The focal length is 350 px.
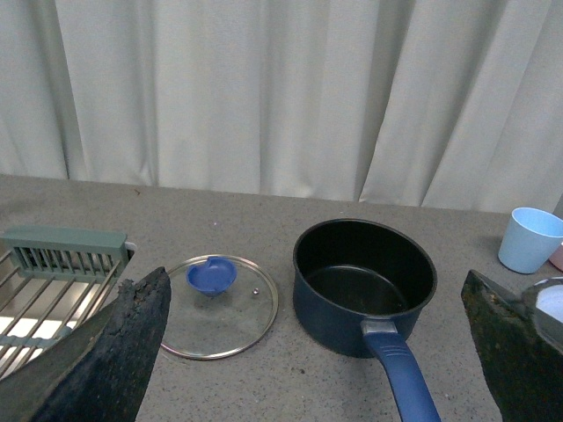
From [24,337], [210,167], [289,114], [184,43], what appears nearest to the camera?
[24,337]

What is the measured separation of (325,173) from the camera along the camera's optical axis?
0.671 metres

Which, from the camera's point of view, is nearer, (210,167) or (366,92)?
(366,92)

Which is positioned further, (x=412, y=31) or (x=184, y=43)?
(x=184, y=43)

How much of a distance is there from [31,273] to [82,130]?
10.55 inches

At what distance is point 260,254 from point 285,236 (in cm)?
6.5

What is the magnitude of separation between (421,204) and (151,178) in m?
0.552

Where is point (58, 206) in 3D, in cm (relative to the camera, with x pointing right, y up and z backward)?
(-41.0, 1.9, -64.1)

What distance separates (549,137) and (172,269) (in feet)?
2.209

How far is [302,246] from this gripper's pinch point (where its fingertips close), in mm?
356

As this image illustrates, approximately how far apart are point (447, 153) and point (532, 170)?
17.7 cm

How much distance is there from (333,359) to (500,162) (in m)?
0.503

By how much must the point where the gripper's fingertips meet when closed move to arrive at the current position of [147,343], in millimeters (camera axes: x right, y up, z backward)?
(-43, -12, 17)

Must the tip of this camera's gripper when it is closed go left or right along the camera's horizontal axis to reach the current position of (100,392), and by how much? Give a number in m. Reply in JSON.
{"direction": "left", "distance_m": 0.046}

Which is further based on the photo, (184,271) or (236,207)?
(236,207)

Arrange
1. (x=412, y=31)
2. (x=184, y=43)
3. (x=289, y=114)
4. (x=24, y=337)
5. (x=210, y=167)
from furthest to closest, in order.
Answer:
(x=210, y=167) → (x=289, y=114) → (x=184, y=43) → (x=412, y=31) → (x=24, y=337)

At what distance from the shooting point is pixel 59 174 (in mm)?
722

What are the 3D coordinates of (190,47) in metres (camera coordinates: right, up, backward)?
(-0.147, 0.275, -0.565)

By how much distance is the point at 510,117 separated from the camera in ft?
1.983

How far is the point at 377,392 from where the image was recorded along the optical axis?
37.3 cm

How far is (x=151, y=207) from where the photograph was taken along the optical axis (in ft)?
2.127

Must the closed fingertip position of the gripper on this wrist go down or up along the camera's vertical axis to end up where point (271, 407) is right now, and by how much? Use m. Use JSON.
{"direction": "down", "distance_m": 0.175}

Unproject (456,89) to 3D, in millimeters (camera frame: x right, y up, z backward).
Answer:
(296, 215, -587)

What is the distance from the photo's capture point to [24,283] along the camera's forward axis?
56.1cm

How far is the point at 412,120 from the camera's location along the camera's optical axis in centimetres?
59.7

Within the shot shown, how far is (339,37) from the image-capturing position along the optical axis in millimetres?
535

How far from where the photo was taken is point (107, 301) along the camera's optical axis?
46.1 centimetres
